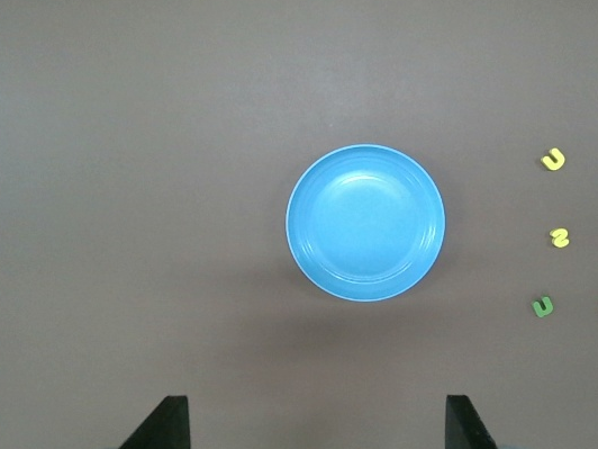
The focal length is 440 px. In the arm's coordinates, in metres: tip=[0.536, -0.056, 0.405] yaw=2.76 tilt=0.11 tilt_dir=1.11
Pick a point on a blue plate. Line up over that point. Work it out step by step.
Blue plate: pixel (367, 213)
Where the gripper would land: (340, 227)
Offset right in the image: about 0.033 m
Offset up in the image: about 0.017 m
Image right, in the arm's axes = (cos(yaw), sin(yaw)) = (cos(2.76), sin(2.76)) = (-0.928, 0.372)
Image up, in the arm's axes = (-sin(yaw), cos(yaw)) = (-0.372, -0.928)
Move = offset right * image right + offset up * image up = 0.033 * (-0.928, 0.372) + 0.017 * (-0.372, -0.928) = (-0.037, -0.004) m
Target = tip + move = (0.536, -0.056) + (-0.037, -0.004) = (0.499, -0.060) m
Length of the move = sqrt((-0.037)^2 + (-0.004)^2) = 0.037 m
Lined up to begin with (within 0.02 m)? 0.037 >= 0.02, so no
